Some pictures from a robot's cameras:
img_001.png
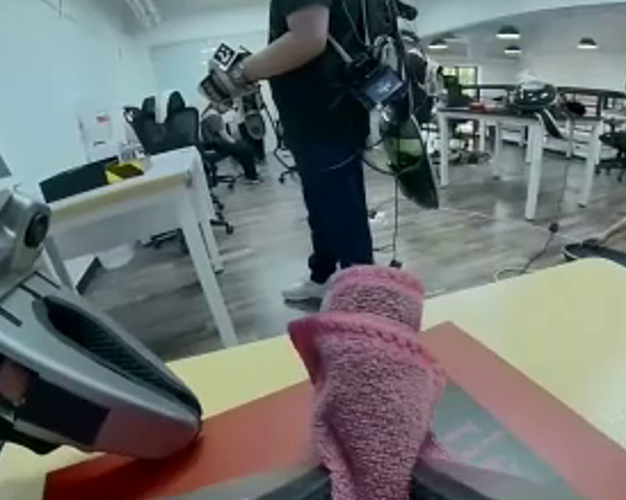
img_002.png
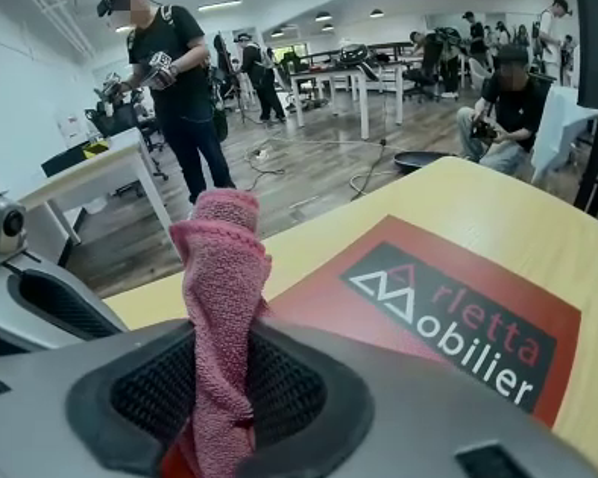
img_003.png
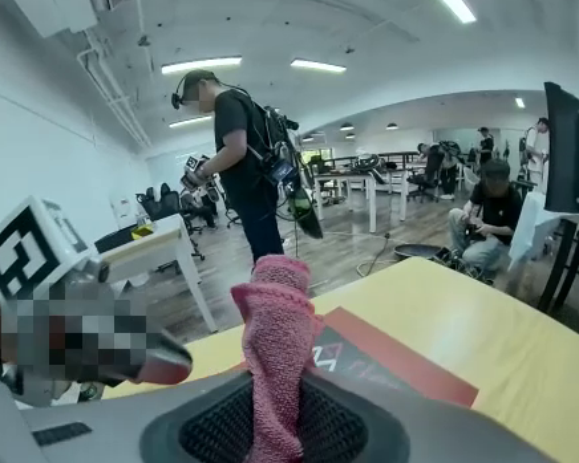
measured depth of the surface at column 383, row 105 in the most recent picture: 4286 mm
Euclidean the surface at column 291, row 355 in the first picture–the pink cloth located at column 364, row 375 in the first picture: 182 mm
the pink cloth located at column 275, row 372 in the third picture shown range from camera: 75 mm
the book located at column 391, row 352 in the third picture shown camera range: 154 mm
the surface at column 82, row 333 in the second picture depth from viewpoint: 89 mm
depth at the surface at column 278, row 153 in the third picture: 991 mm
